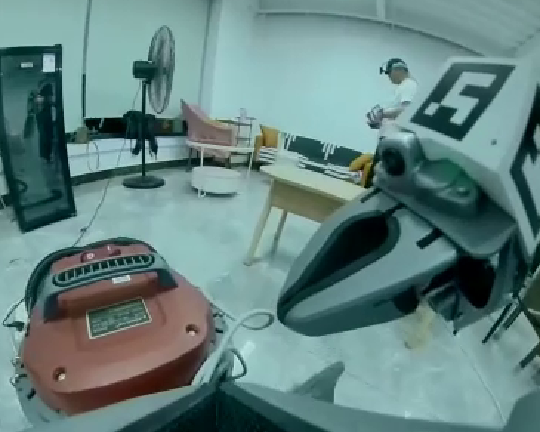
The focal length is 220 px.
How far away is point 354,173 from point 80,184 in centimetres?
329.0

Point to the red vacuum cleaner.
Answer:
(113,330)

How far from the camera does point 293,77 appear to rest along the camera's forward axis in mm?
3723

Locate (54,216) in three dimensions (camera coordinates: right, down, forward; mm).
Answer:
(-1358, -80, 1039)

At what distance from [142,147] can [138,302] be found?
2.340 metres

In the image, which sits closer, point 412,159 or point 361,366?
point 412,159

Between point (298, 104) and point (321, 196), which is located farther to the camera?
point (298, 104)

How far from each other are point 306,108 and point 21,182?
12.735ft

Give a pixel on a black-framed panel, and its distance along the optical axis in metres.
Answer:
(30, 129), 0.815 metres

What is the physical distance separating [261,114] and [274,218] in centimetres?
289.4

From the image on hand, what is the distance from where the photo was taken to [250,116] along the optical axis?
4.110 m

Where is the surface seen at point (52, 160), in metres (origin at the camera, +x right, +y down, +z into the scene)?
(-1.259, -0.428, 0.979)

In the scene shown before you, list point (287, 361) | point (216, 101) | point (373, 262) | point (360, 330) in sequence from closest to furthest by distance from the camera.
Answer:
point (373, 262) < point (287, 361) < point (360, 330) < point (216, 101)

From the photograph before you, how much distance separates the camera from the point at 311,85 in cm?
366.3

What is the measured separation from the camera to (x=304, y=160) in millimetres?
3393

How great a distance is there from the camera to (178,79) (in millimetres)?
2863

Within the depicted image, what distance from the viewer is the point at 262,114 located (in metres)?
4.044

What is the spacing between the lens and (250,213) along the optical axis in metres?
1.828

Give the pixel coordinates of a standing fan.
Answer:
(162,64)

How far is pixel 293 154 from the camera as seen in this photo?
11.868ft
